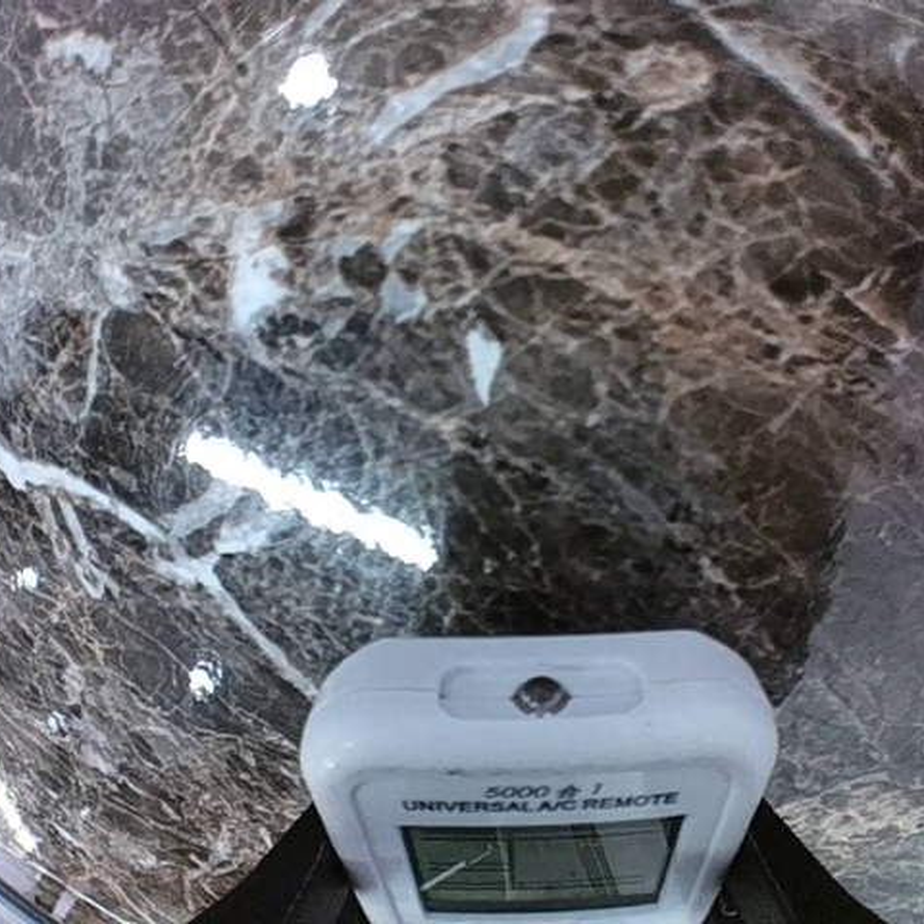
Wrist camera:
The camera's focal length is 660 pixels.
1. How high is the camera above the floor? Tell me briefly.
It's 0.070 m up.
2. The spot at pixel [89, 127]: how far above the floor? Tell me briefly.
It's 0.000 m up.
